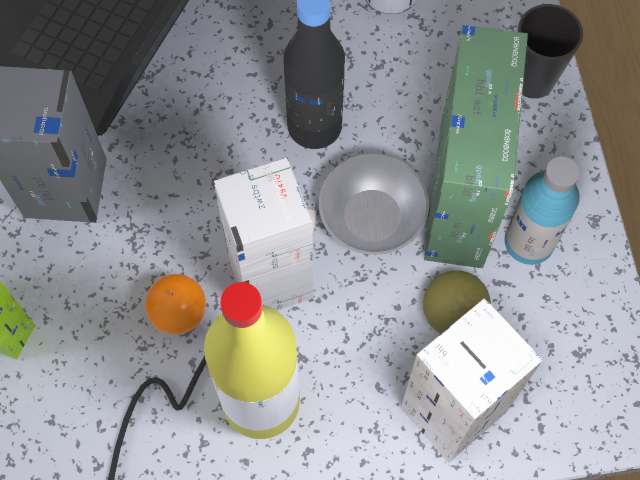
How distant is point (300,278) from the bottle near (253,363) (millimetres)? Tell me briefly. roughly 196 millimetres
Tell me how far into the scene the bottle near (253,363) sits, measured from the camera. Give it in millimetres. Tell me briefly. It's roughly 858 millimetres from the lens.
how far away is the box near (476,146) from the camera in this shot
Give it in millimetres. Tell me briefly. 960 millimetres from the camera.
closer to camera: point (70,51) or point (300,278)? Tell me briefly. That would be point (300,278).
Give me the depth of point (425,156). Give it in millimetres. Tell me briefly. That's 1170 millimetres.
Depth reading at point (447,431) (millimetres)? Tell me briefly. Maybe 970 millimetres.
Any idea how far the box near (476,146) is from point (19,211) (millimetres)? Tell me briefly. Just about 494 millimetres.
